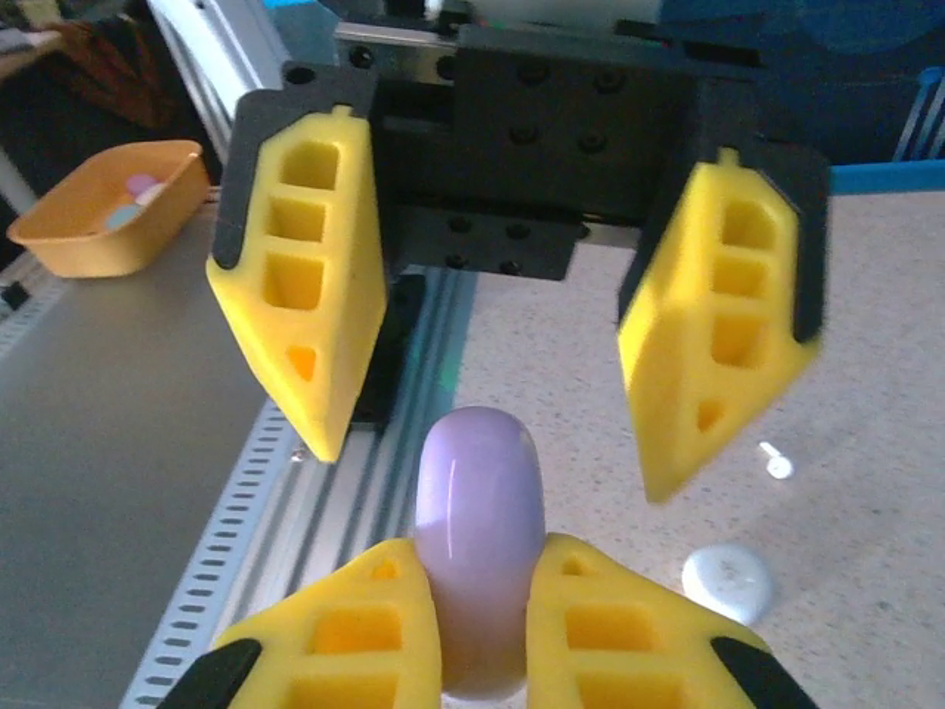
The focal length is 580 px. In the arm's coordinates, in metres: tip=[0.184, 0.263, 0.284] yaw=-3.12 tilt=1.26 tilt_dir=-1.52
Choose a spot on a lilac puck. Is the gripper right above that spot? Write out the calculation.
Lilac puck: pixel (476, 517)
Spot straight below the gripper: (483, 575)
Gap right in the image ≈ 0.001 m
Gap up in the image ≈ 0.000 m
Image right, in the arm's axes = (cos(yaw), sin(yaw)) = (cos(-3.12), sin(-3.12)) = (-1.000, -0.022)
Image up, in the arm's axes = (-sin(yaw), cos(yaw)) = (0.022, -1.000)
Move = gap right × image right + gap up × image up = 0.001 × (-1.000, -0.022) + 0.000 × (0.022, -1.000) = (-0.001, 0.000) m
Goal = tip + move = (0.184, 0.263) + (-0.001, 0.000) = (0.183, 0.263) m
Distance to move = √((-0.001)² + 0.000²) = 0.001 m
Lined up (within 0.02 m)? 0.001 < 0.02, so yes
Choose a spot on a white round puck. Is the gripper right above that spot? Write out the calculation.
White round puck: pixel (728, 581)
Spot straight below the gripper: (483, 575)
Gap right in the image ≈ 0.121 m
Gap up in the image ≈ 0.108 m
Image right, in the arm's axes = (cos(yaw), sin(yaw)) = (cos(-3.12), sin(-3.12)) = (-1.000, -0.022)
Image up, in the arm's axes = (-sin(yaw), cos(yaw)) = (0.022, -1.000)
Move = gap right × image right + gap up × image up = 0.121 × (-1.000, -0.022) + 0.108 × (0.022, -1.000) = (-0.119, -0.111) m
Goal = tip + move = (0.184, 0.263) + (-0.119, -0.111) = (0.065, 0.152) m
Distance to move = √((-0.119)² + (-0.111)²) = 0.163 m
Lined up (within 0.02 m)? 0.163 ≥ 0.02, so no
